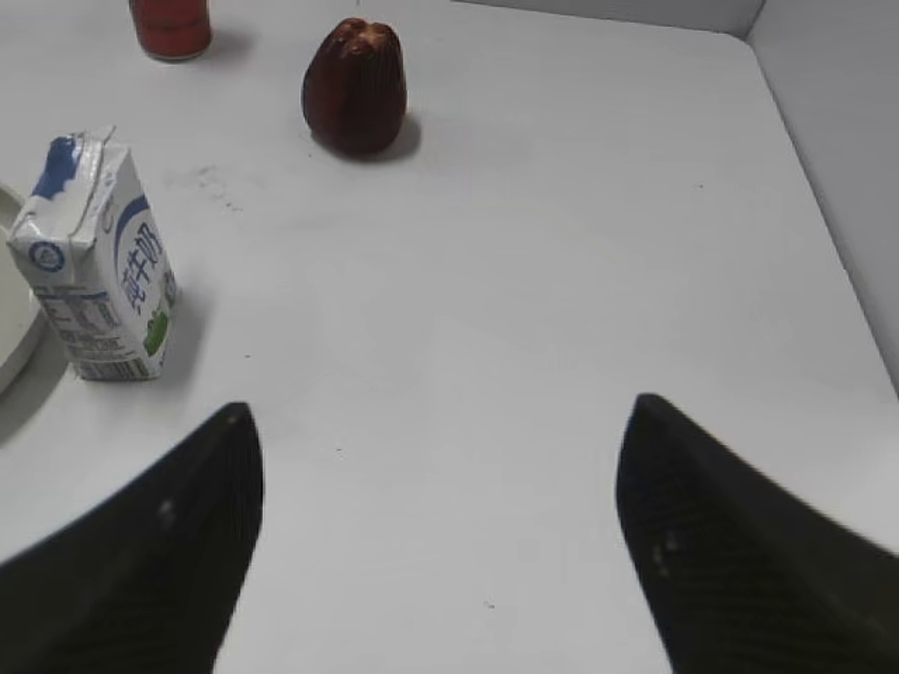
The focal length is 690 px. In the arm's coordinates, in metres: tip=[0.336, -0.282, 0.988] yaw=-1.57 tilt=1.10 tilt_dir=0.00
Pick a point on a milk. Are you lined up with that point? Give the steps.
Milk: at (100, 257)
Spot straight below the gripper: below the picture
Gap right in the picture ≈ -0.146 m
Gap up in the picture ≈ 0.155 m
Picture right, in the arm's axes = (cos(yaw), sin(yaw)) = (cos(-1.57), sin(-1.57)) = (0.001, -1.000)
Picture up, in the arm's axes = (-sin(yaw), cos(yaw)) = (1.000, 0.001)
Move = gap right · picture right + gap up · picture up = -0.146 · (0.001, -1.000) + 0.155 · (1.000, 0.001) = (0.155, 0.146) m
Target = tip + move = (0.336, -0.282) + (0.155, 0.146) = (0.491, -0.136) m
Length of the move = √(0.155² + 0.146²) = 0.213 m
Lined up (within 0.02 m)? 0.213 ≥ 0.02, so no
